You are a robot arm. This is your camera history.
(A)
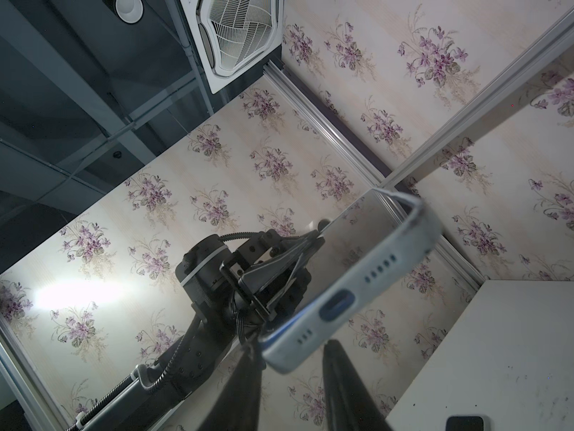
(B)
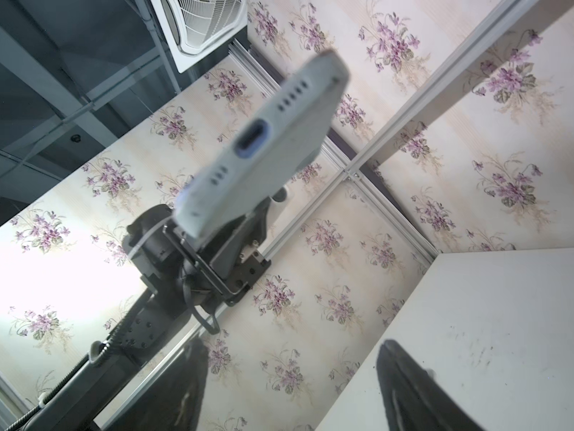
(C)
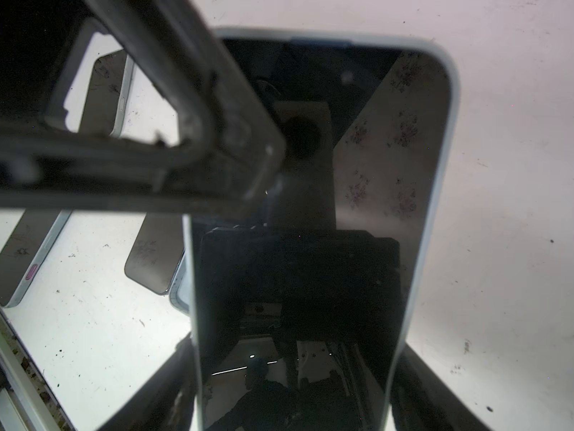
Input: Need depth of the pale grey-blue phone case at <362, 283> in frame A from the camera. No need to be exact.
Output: ~7cm
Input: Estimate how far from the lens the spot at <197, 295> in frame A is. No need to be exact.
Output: ~31cm
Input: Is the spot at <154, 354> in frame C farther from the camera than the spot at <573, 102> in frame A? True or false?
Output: false
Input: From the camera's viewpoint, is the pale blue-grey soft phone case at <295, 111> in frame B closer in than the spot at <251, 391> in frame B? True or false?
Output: true
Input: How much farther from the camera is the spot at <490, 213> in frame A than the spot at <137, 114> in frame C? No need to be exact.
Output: 24cm
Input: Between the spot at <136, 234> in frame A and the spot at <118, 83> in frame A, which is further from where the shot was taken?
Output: the spot at <118, 83> in frame A
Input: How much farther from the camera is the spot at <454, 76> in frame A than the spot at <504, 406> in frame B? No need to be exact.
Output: 13cm
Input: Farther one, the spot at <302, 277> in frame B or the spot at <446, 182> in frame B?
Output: the spot at <302, 277> in frame B
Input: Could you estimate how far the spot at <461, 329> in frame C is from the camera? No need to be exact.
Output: ~18cm
